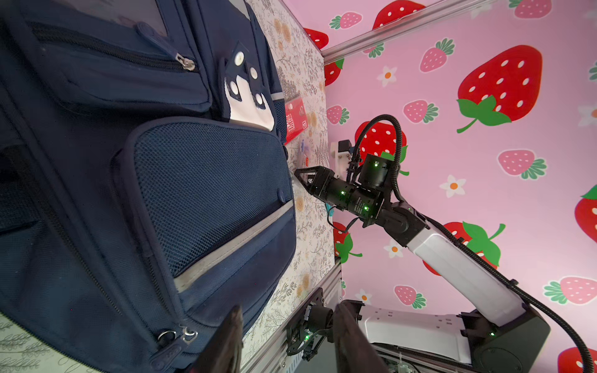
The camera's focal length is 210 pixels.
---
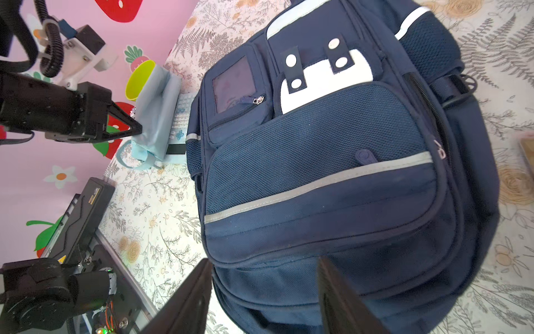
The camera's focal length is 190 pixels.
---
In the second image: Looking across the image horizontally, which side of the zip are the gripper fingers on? left
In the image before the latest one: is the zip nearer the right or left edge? left
